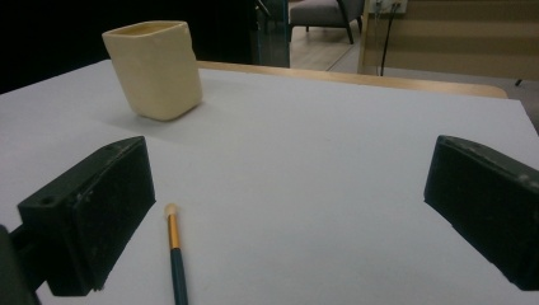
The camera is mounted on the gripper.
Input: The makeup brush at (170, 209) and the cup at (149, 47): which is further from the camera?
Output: cup
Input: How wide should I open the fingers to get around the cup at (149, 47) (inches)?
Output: 3.9
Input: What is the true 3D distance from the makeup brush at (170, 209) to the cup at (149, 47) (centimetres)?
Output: 19.4
